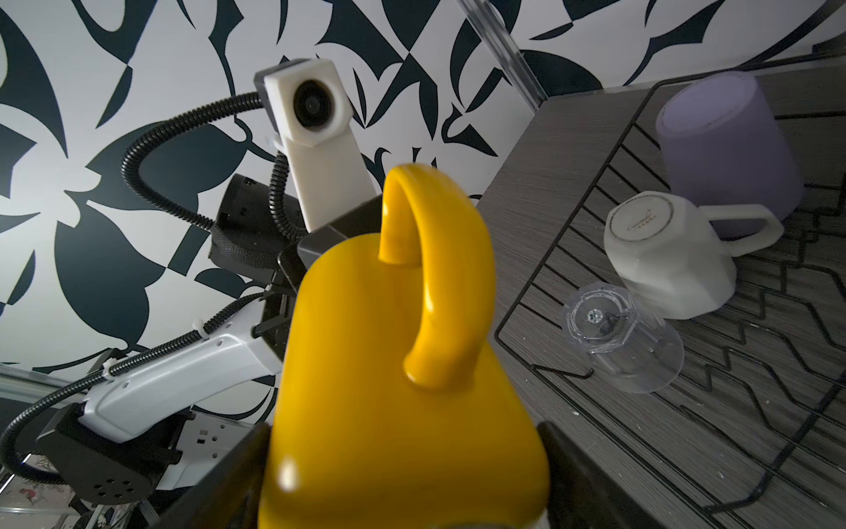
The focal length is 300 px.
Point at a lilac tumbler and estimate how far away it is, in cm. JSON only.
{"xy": [729, 162], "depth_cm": 23.5}
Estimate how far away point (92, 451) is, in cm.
28.1
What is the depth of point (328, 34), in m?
0.504
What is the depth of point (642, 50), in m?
0.451
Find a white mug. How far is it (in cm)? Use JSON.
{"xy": [668, 254], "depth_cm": 23.5}
